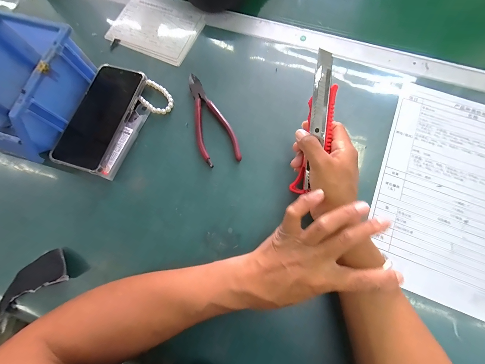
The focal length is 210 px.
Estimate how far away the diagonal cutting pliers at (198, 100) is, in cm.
31.9
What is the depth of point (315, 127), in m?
0.25
